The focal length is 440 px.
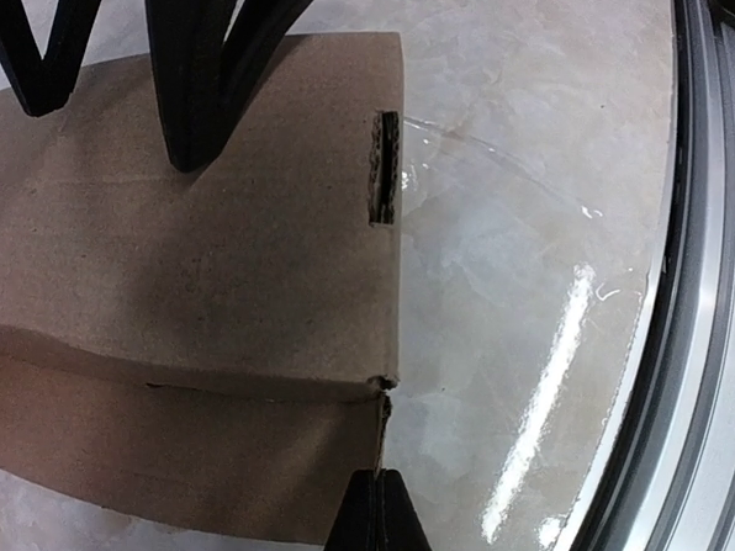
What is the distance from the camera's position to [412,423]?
4.92 inches

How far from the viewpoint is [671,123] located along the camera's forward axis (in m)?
0.16

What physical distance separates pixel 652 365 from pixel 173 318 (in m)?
0.15

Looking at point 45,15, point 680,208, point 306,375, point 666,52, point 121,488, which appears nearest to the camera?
point 306,375

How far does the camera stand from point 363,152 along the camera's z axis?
0.10 meters

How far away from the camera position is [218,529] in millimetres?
115

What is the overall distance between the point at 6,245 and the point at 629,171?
21.8 centimetres

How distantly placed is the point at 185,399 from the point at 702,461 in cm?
17.7

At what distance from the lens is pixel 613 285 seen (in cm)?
13.6

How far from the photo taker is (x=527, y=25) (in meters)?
0.18

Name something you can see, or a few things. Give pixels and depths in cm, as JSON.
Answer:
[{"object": "metal rail", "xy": [714, 282], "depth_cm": 13.3}, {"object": "paper box", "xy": [195, 282], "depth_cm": 8.9}]

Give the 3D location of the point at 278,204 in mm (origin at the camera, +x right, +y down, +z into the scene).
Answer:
(-19, -16, 93)

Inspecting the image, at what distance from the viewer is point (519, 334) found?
0.434ft

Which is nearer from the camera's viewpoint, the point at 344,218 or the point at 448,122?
the point at 344,218

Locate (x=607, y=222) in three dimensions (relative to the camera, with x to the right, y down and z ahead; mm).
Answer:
(88, -19, 144)

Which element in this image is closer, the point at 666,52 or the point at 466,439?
the point at 466,439

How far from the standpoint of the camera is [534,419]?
0.12 m

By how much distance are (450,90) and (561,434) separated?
0.446ft
